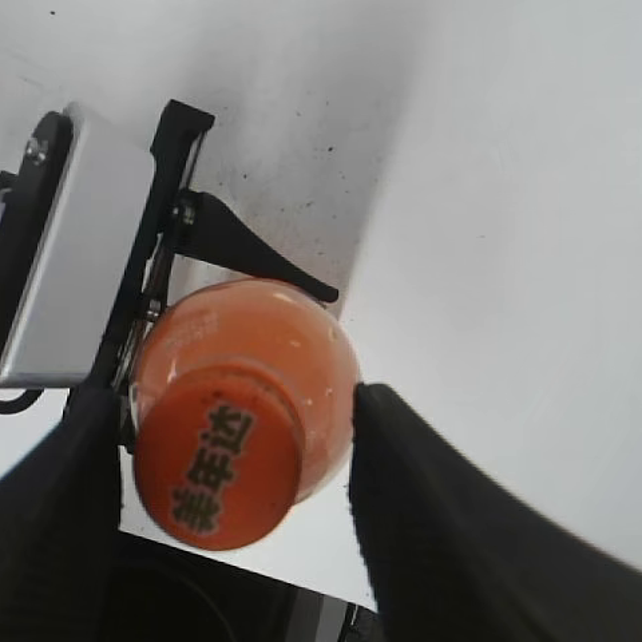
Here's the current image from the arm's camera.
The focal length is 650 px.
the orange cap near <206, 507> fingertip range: 0.014 meters.
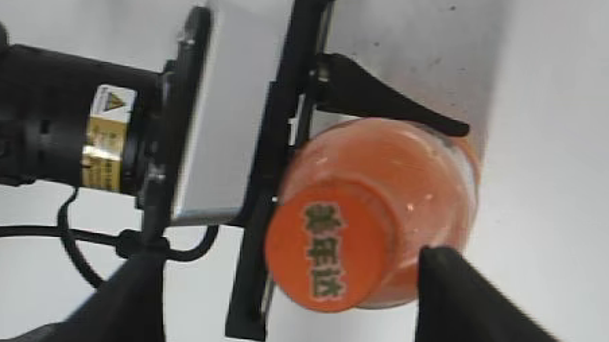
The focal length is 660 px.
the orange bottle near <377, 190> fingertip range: 0.074 meters.
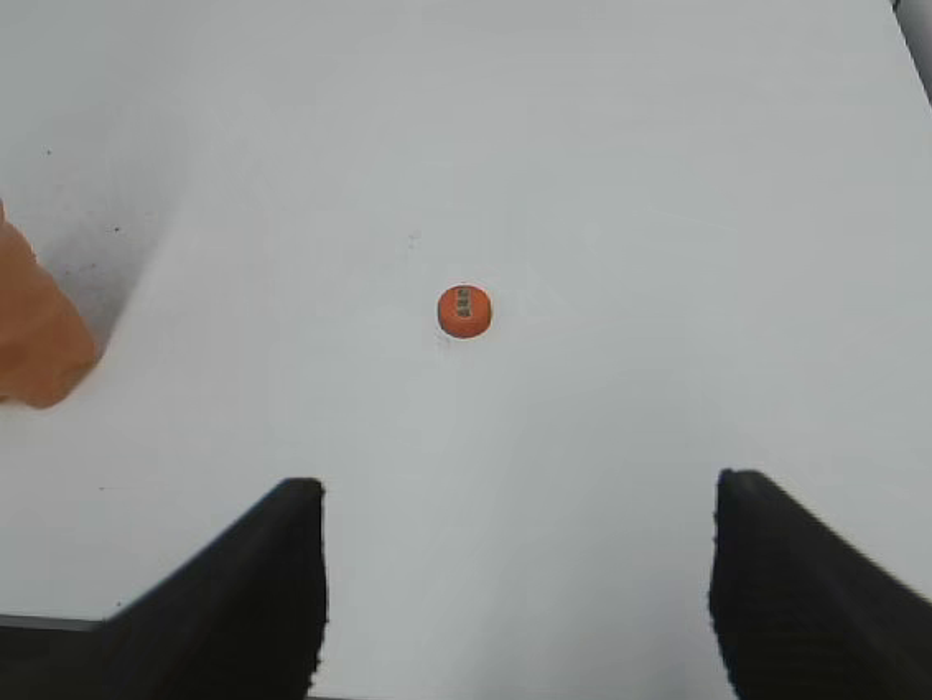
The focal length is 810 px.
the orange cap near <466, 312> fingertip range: 0.310 meters.
